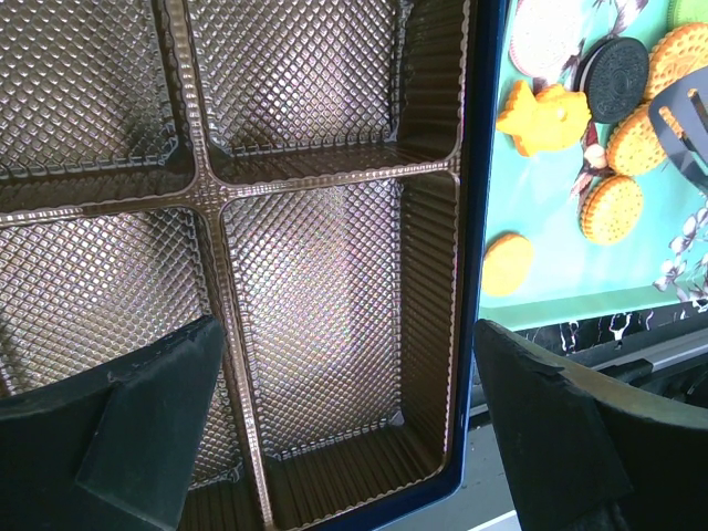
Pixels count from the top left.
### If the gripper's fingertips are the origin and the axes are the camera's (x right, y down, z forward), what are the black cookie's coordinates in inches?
(5.9, -5.1, 3.7)

